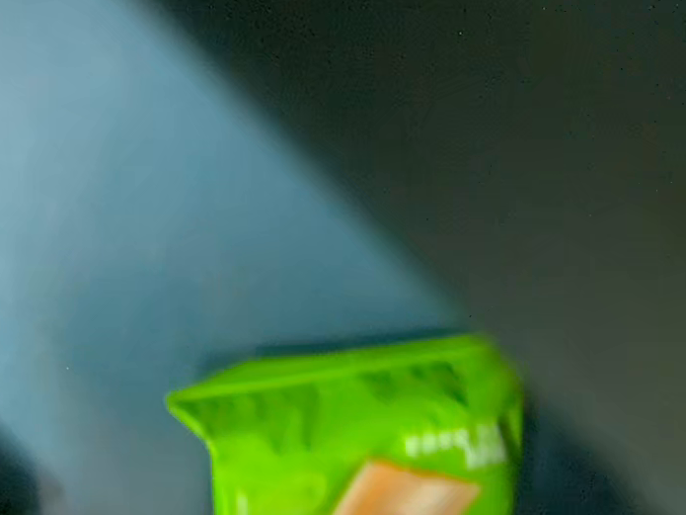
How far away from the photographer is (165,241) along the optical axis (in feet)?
0.299

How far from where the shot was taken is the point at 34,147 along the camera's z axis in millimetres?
80

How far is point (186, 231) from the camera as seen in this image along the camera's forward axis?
92mm

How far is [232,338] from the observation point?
0.325 feet

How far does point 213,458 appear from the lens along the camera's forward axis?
0.087m

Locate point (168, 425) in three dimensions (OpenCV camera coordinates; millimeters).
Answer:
(-27, 23, 100)

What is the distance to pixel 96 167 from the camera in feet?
0.276

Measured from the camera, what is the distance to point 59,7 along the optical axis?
0.076m

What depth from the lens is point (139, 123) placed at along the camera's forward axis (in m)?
0.084

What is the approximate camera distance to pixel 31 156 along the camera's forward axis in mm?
81
